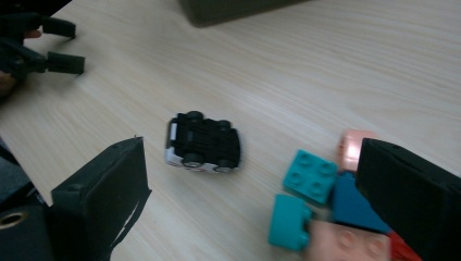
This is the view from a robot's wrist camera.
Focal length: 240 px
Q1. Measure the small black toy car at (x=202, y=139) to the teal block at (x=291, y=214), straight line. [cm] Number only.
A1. 8.7

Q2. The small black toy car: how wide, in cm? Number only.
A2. 4.3

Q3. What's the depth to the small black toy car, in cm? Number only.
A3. 19.2

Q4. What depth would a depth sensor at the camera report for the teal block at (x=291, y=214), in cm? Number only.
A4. 15.3

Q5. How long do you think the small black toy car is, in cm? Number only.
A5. 6.1

